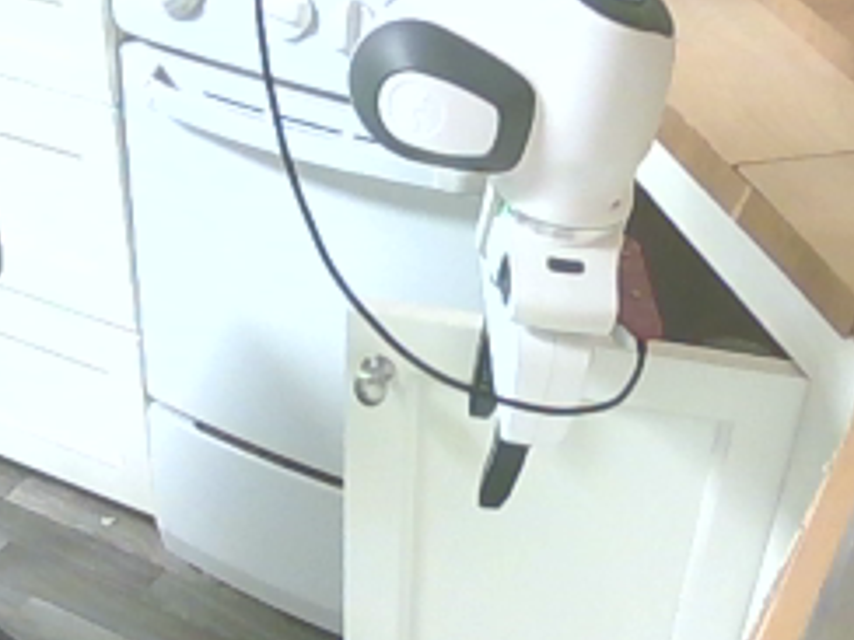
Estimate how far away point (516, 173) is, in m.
0.784
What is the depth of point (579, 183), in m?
0.777
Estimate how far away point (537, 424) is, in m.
0.810
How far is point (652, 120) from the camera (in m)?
0.763
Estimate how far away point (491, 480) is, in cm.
90.4
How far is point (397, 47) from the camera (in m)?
0.744
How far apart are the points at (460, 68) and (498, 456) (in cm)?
26.2
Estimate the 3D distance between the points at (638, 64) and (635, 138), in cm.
4.4
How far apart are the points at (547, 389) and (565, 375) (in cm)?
1.3
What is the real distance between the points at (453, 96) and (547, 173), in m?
0.073
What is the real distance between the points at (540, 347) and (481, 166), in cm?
10.9
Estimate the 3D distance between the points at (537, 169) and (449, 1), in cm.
10.4
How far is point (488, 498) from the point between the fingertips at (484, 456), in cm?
4.8
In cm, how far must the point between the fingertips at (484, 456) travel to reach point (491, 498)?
4.8
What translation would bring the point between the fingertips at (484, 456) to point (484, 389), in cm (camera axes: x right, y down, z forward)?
0.1, -4.7, 1.4
